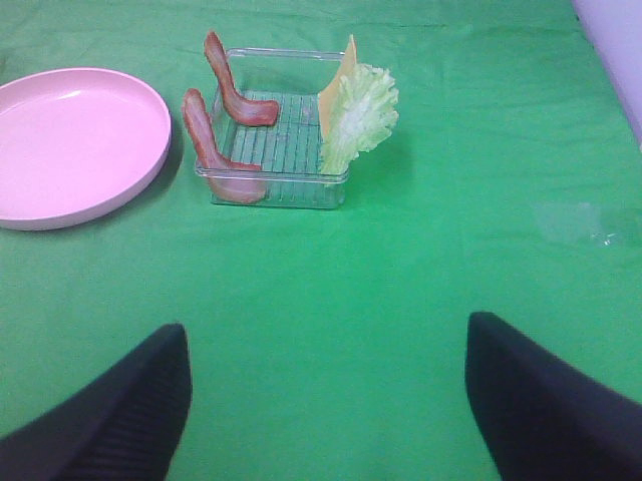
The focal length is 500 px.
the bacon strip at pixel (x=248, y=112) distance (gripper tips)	44.5 centimetres
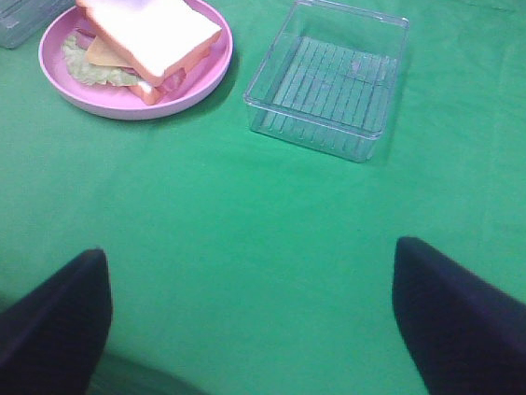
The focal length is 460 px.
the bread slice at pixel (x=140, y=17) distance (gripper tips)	41.5 centimetres
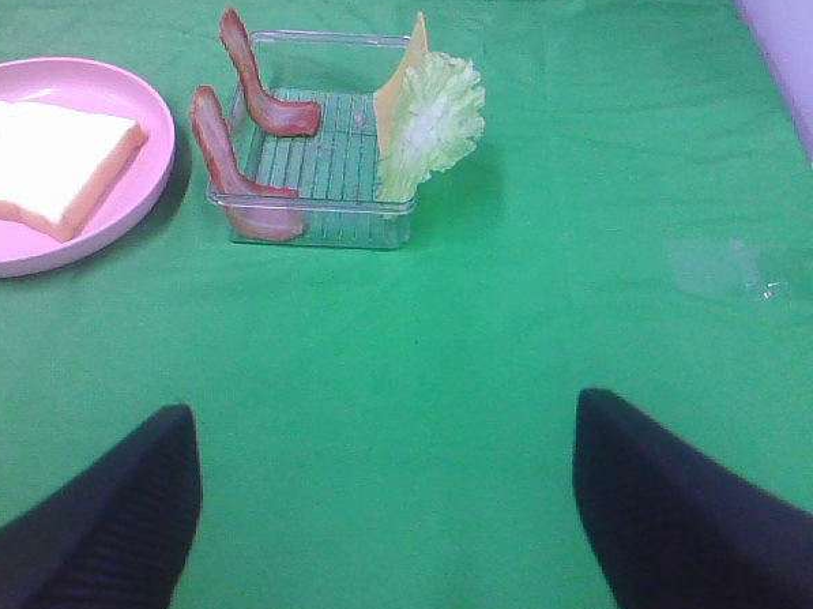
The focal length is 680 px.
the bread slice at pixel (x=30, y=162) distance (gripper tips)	42.7 centimetres
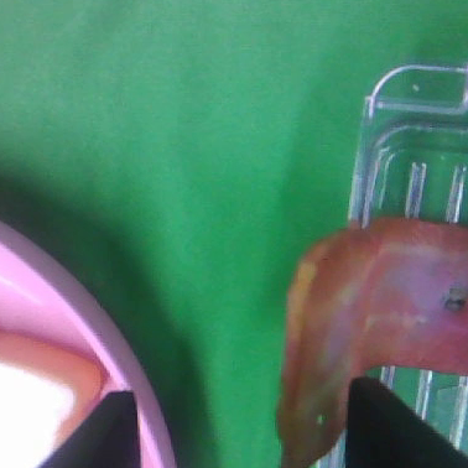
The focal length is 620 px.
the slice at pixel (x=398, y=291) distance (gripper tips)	7.8 centimetres
